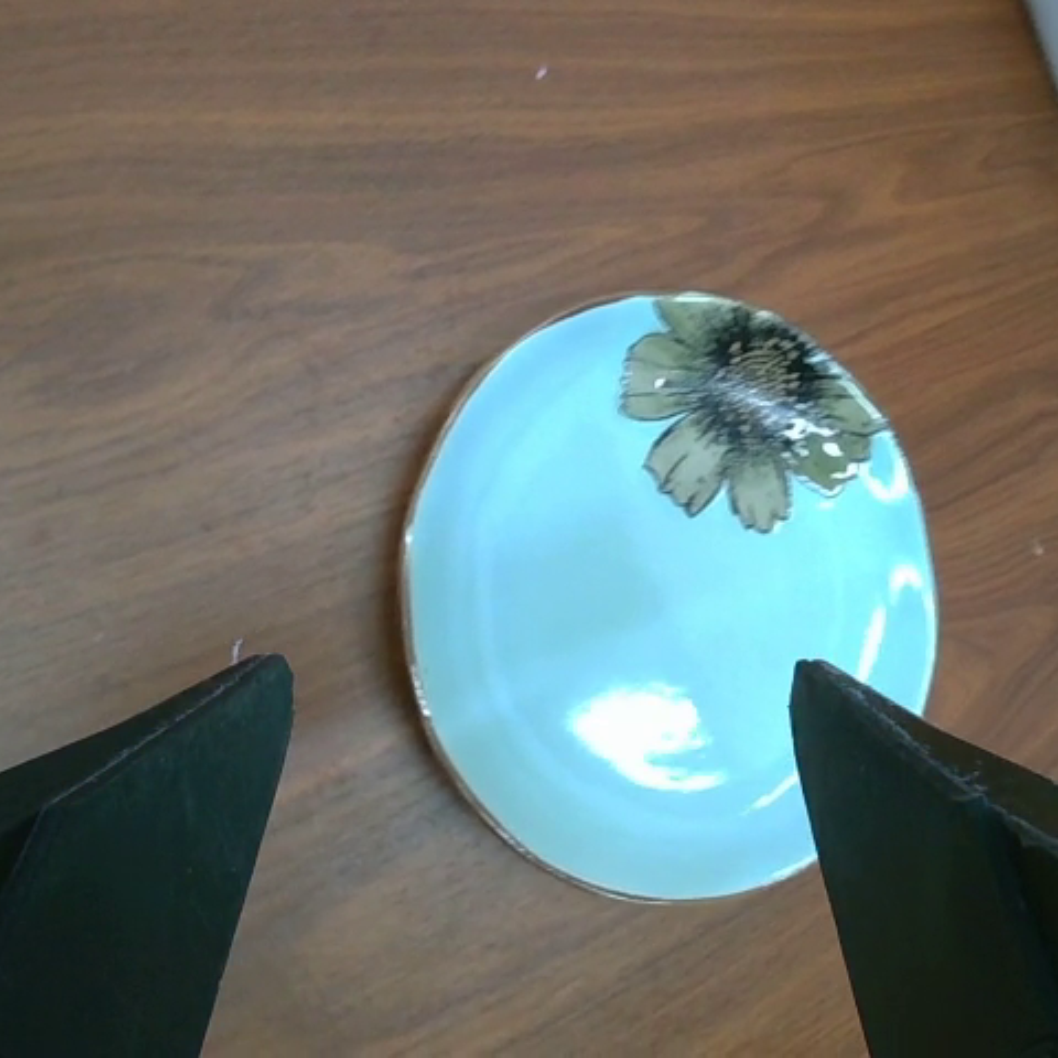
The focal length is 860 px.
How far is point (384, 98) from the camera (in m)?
0.27
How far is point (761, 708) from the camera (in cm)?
30.0
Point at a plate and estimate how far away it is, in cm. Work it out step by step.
Location: (668, 505)
Opposite edges: (630, 295), (705, 899)
Size in the image = √((705 - 630)² + (899 - 295)²) = 609 px
Actual size ≈ 19.3 cm
Depth = focal length · actual size / size in the image = 860 · 19.3 / 609 = 27.3 cm
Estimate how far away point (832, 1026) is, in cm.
31.4
